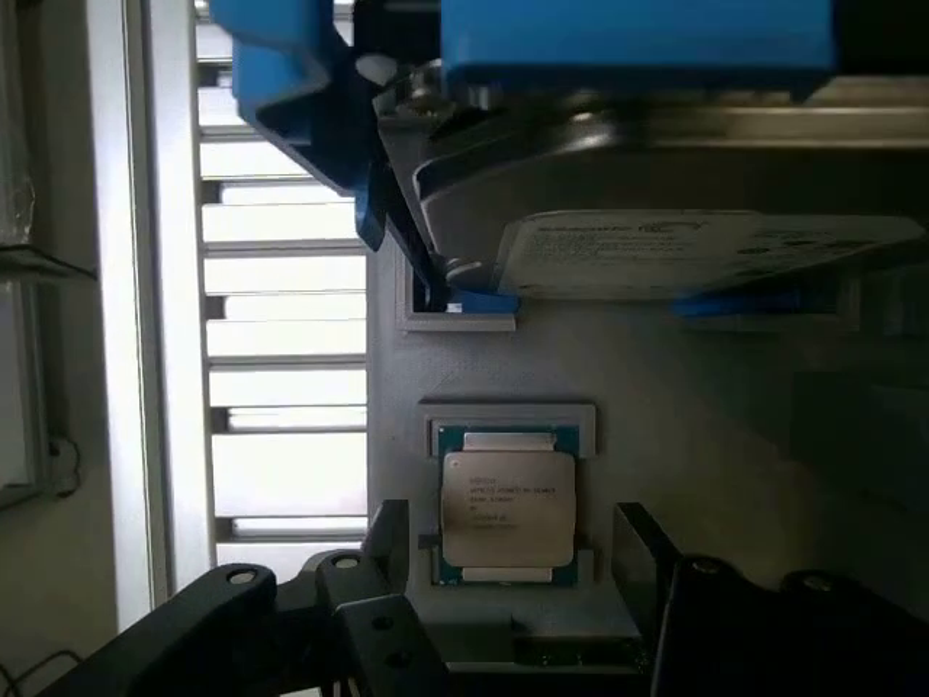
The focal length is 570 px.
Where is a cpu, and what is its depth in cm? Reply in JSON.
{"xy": [505, 508], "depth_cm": 18.1}
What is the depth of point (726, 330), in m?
0.188
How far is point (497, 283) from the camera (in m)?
0.142
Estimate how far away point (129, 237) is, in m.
0.198
